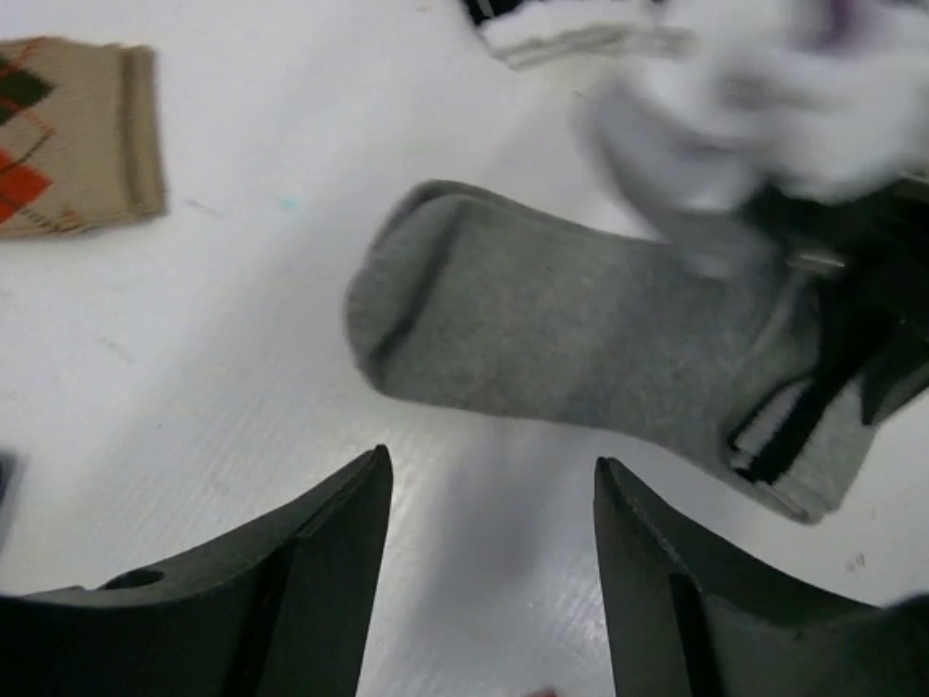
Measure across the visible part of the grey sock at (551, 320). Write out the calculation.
Real span ≈ 19.1 cm
Opposite edges: (366, 265), (859, 414)
Span in pixels = sqrt((859 - 366)^2 + (414 - 265)^2) = 515 px
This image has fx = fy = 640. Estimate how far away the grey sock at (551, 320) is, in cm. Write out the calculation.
Depth = focal length * real span / span in pixels = 640 * 19.1 / 515 = 23.7 cm
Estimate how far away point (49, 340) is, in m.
0.243
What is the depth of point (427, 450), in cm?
24.7
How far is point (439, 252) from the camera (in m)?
0.245
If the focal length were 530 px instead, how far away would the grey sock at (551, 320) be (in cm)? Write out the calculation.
Depth = focal length * real span / span in pixels = 530 * 19.1 / 515 = 19.7 cm
